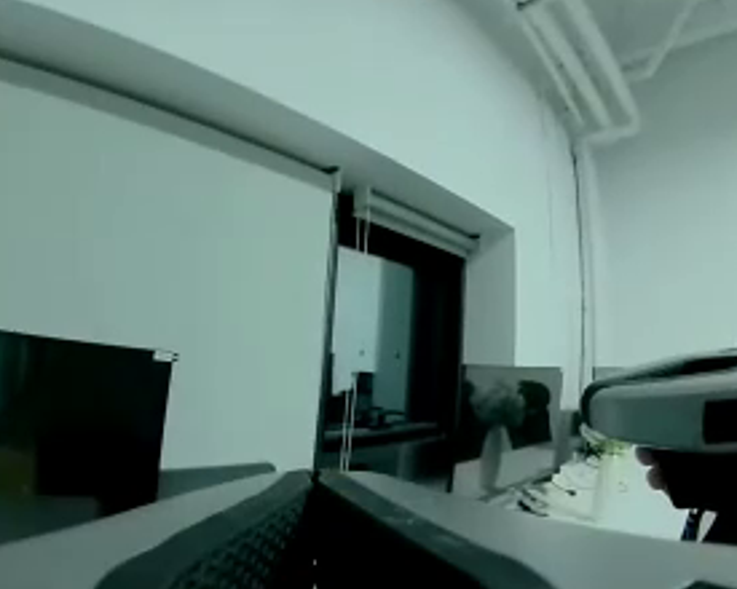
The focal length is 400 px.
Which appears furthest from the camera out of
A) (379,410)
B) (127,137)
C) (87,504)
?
(379,410)

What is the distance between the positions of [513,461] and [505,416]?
0.579 ft

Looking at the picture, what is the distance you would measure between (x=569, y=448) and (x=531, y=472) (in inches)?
31.94

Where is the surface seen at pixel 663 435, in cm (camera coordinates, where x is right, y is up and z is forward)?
(13.1, -6.2, 15.9)

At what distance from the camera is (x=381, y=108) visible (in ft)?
3.91

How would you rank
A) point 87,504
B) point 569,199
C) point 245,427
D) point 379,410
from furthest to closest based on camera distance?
point 569,199 → point 379,410 → point 245,427 → point 87,504

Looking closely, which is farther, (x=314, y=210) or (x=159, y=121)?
(x=314, y=210)

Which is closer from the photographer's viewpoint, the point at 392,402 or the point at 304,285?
the point at 304,285

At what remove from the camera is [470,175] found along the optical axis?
60.90 inches

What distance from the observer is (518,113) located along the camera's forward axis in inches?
80.83

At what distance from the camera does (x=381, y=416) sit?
1.56m

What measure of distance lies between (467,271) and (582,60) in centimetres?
169.3

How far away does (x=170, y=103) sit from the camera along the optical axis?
32.92 inches

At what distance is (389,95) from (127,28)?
0.82 meters

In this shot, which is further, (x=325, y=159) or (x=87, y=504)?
(x=325, y=159)

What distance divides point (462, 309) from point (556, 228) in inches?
33.73

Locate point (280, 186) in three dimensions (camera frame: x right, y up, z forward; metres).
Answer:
(-0.239, 0.300, 1.068)

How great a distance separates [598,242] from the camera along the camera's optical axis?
270.6 centimetres

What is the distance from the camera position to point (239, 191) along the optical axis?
97.4 cm

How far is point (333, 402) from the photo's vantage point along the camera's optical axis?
4.472ft

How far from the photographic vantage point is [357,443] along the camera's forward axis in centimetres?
140.4

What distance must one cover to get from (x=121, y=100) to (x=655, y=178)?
10.523 ft

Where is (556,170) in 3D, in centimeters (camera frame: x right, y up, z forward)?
(117.9, 76.0, 239.7)
